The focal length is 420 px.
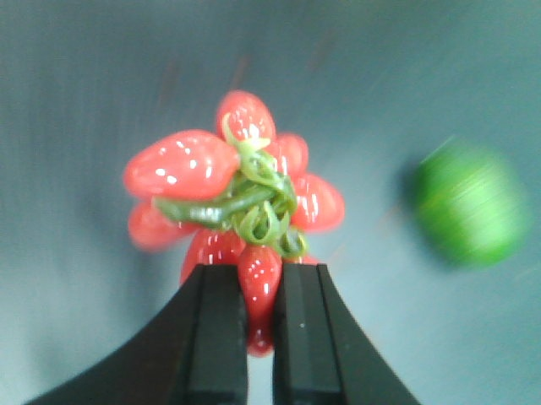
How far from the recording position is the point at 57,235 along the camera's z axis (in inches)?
9.98

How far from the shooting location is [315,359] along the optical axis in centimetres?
7.4

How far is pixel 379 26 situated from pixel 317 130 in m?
0.153

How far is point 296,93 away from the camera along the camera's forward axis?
35.5cm

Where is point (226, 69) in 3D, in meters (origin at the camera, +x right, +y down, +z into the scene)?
(-0.028, -0.094, 0.342)

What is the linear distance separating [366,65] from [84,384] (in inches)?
14.93

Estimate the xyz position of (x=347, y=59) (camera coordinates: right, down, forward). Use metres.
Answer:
(0.081, -0.116, 0.388)

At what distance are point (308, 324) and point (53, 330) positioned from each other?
0.668 feet

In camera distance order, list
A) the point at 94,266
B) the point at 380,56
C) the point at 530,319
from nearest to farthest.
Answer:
the point at 94,266
the point at 530,319
the point at 380,56

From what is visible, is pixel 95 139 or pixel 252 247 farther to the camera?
pixel 95 139

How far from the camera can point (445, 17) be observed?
18.09 inches

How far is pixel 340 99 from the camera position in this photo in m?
0.367

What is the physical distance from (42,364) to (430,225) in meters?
0.286

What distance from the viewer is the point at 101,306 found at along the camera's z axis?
0.246 metres

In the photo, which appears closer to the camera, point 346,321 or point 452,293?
point 346,321

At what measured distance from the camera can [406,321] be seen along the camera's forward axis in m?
0.304

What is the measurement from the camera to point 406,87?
1.305 feet

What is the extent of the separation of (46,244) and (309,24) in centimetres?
28.8

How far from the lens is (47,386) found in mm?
224

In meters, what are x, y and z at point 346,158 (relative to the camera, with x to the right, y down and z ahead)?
(0.070, -0.021, 0.342)

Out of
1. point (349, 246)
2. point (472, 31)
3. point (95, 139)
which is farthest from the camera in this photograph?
point (472, 31)

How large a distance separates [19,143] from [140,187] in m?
0.195

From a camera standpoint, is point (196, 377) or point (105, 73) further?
point (105, 73)
